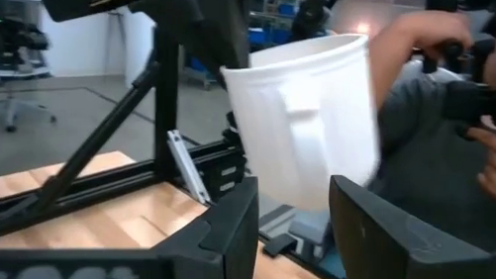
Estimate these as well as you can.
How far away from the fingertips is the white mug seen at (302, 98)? Something like 5.9 centimetres.
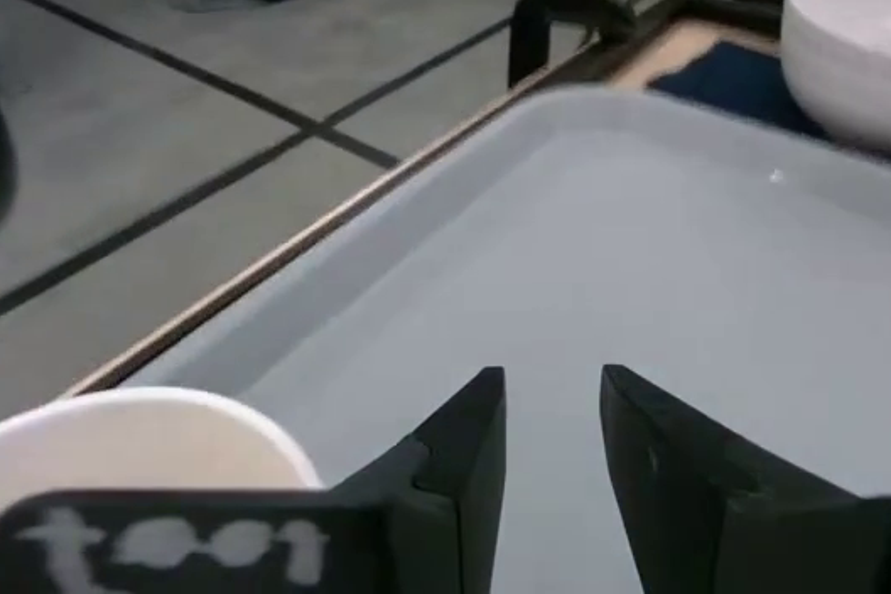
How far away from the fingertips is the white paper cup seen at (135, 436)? Something like 11.6 centimetres.
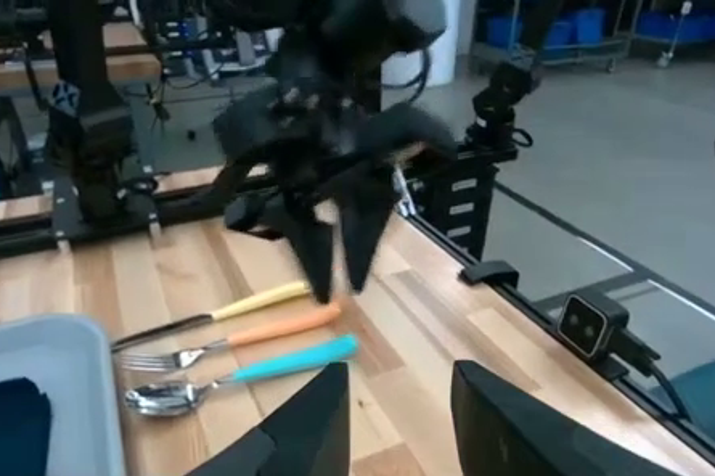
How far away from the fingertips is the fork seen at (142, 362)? Something like 40.7 centimetres.
